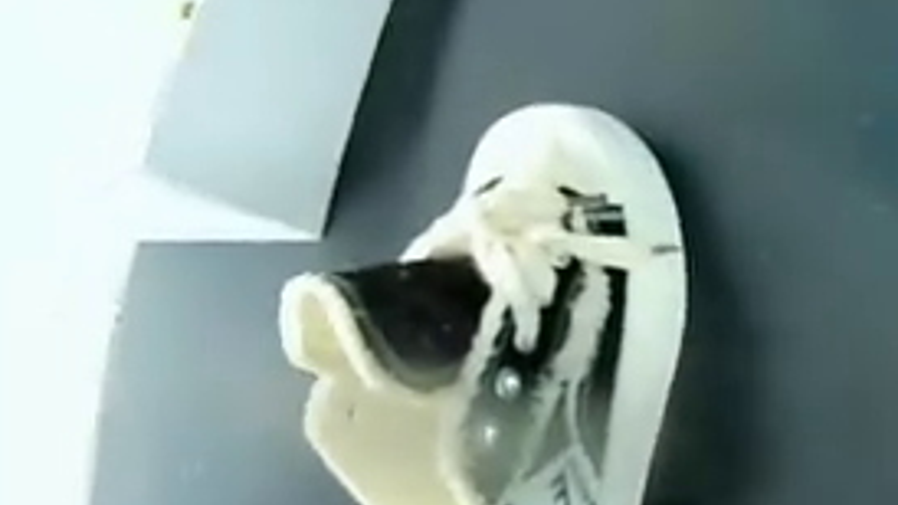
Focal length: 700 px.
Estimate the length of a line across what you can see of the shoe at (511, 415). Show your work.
Actual size: about 14.9 cm
Edge pixels: (354, 496), (684, 328)
Size in pixels = sqrt((684 - 354)^2 + (496 - 328)^2) = 370 px
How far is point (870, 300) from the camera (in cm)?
24.0
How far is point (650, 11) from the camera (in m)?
0.331
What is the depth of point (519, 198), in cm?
25.3
